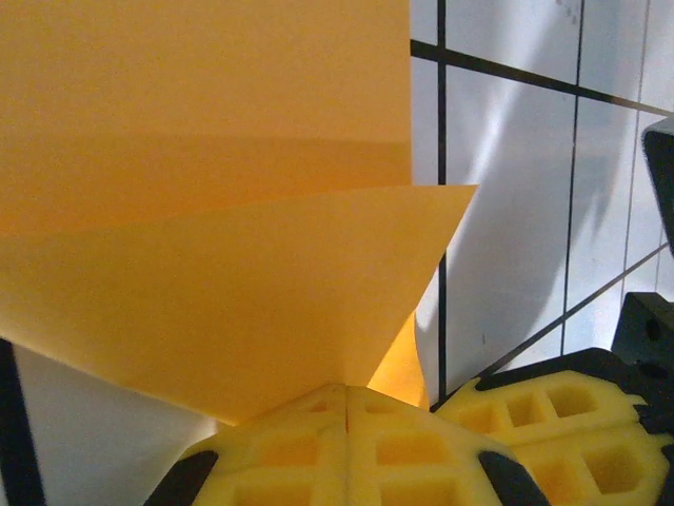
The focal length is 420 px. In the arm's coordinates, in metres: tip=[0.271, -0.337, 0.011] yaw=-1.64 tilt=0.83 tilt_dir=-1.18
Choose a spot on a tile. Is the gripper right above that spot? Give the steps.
Tile: at (605, 144)
Where the gripper would land: (333, 403)
Offset right in the image: about 0.181 m
Offset up in the image: about 0.074 m
Image right, in the arm's axes = (cos(yaw), sin(yaw)) = (cos(-1.64), sin(-1.64)) = (-0.069, -0.998)
Image up, in the arm's axes = (-sin(yaw), cos(yaw)) = (0.998, -0.069)
Move = offset right * image right + offset up * image up = 0.181 * (-0.069, -0.998) + 0.074 * (0.998, -0.069) = (0.061, -0.186) m
New position = tip + move = (0.271, -0.337) + (0.061, -0.186) = (0.332, -0.523) m
Length of the move = sqrt(0.061^2 + (-0.186)^2) = 0.196 m
Lined up (within 0.02 m)? 0.196 >= 0.02, so no
